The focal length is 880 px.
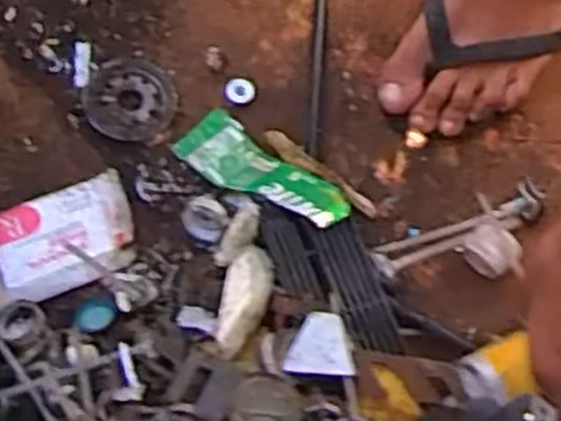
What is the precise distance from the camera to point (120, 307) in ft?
1.872

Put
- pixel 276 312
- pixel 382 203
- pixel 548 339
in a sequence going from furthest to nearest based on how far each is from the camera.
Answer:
pixel 382 203 → pixel 276 312 → pixel 548 339

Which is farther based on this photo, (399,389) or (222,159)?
(222,159)

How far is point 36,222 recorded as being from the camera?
0.599 meters

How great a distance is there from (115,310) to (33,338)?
0.174 feet

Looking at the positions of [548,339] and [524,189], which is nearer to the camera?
[548,339]

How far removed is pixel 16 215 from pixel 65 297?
0.221 ft

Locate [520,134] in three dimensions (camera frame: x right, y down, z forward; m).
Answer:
(0.178, -0.056, 0.648)

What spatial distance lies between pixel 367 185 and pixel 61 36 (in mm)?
253

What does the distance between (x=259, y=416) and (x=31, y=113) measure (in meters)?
0.281

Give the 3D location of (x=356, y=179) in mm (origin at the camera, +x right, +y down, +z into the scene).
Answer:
(54, -22, 629)

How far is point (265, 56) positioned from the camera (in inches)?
26.31

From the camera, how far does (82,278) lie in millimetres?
589

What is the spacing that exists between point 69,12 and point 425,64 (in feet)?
0.882

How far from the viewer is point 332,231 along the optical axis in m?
0.592

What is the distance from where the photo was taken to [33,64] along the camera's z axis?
2.129ft

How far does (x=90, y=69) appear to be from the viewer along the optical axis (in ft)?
2.144

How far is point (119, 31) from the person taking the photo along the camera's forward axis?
2.208 ft

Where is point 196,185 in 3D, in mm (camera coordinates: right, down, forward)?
(-60, -18, 627)

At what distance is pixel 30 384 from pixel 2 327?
0.177 feet

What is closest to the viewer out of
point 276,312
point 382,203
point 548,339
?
point 548,339

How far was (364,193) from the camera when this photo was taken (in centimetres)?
62.9

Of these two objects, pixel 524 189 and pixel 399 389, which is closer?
pixel 399 389
